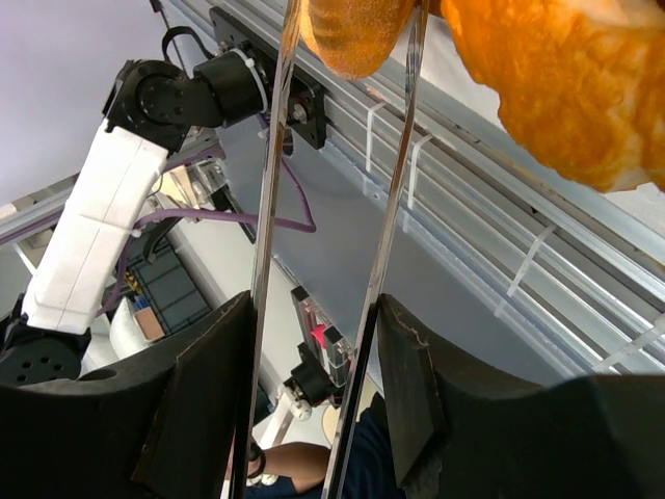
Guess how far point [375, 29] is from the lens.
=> About 18.4 centimetres.
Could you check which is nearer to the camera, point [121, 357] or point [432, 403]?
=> Point [432, 403].
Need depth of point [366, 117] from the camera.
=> About 31.6 centimetres.
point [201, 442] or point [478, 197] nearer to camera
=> Point [201, 442].
